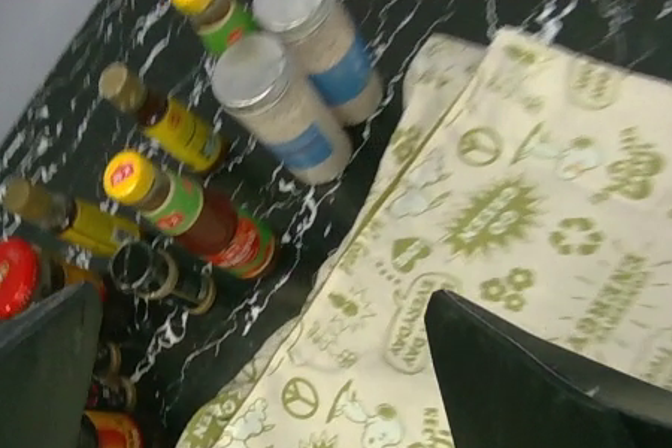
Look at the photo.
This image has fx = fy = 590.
end effector lateral offset to the gold-capped bottle at (165, 120)	left 8.3 cm
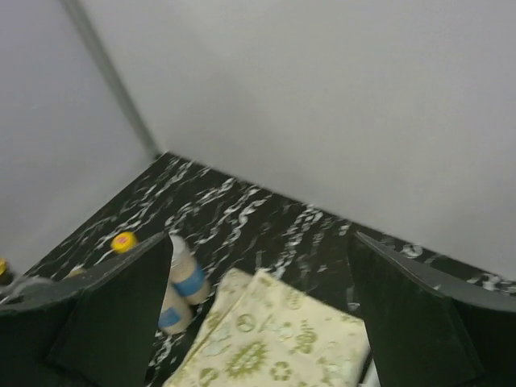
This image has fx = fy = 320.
end effector lateral offset to the yellow cap at (124, 241)	left 21.0 cm
